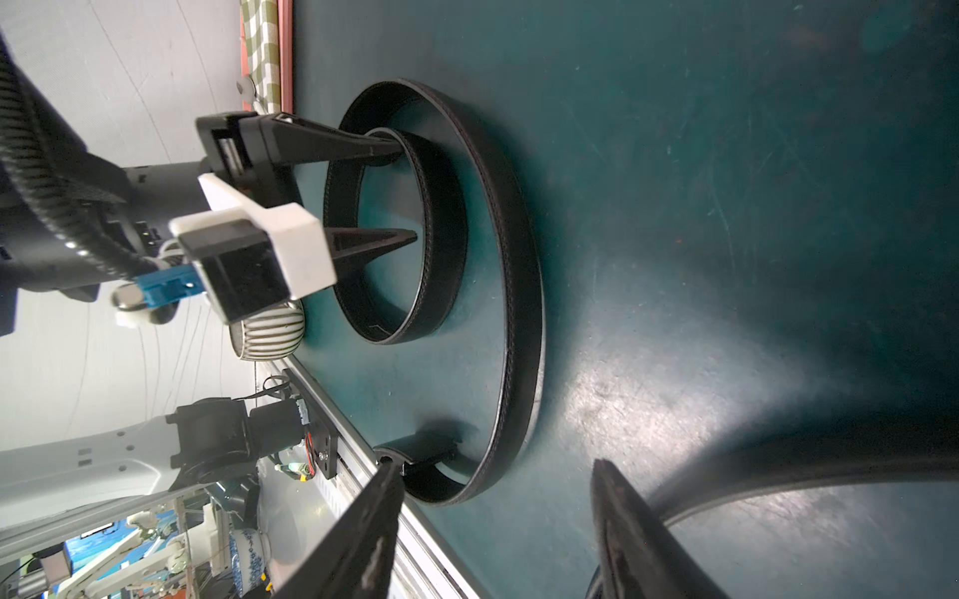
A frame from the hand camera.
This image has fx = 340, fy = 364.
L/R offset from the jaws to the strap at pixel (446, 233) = 2.6 centimeters left
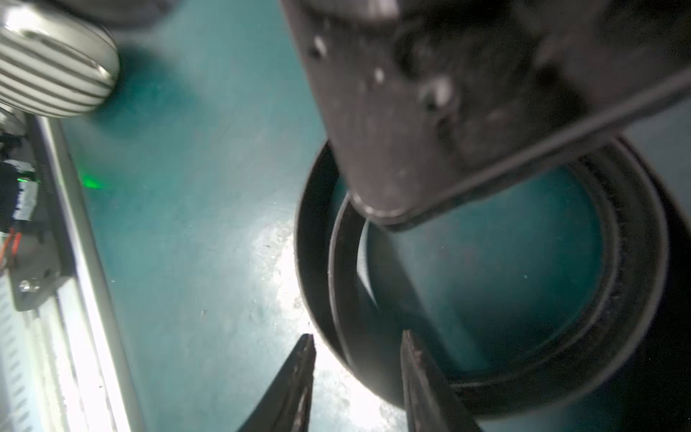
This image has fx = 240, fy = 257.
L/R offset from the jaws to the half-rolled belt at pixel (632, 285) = 12.5 centimeters right
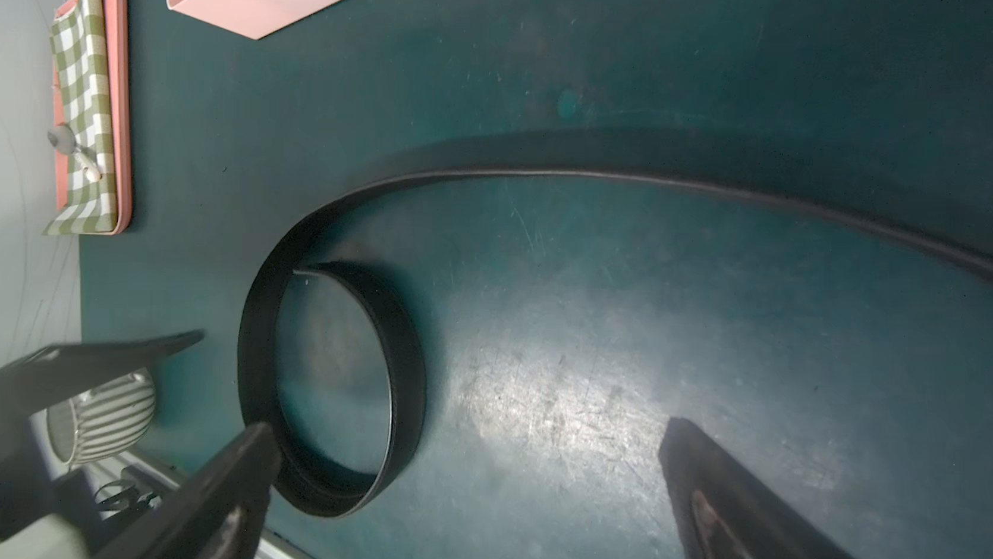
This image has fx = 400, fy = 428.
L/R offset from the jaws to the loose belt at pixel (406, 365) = 3.3 centimeters left
